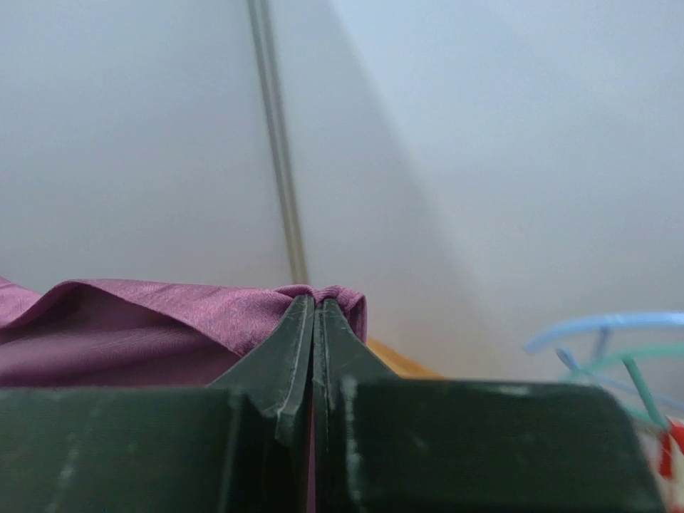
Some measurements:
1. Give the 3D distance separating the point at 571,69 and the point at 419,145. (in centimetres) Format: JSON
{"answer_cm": 23.4}
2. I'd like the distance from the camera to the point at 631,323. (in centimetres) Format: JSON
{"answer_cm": 60.8}
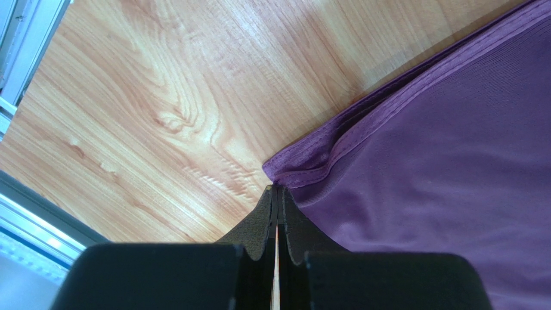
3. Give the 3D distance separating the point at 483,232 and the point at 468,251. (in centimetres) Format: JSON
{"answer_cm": 1.9}
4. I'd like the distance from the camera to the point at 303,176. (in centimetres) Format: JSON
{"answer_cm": 16.2}
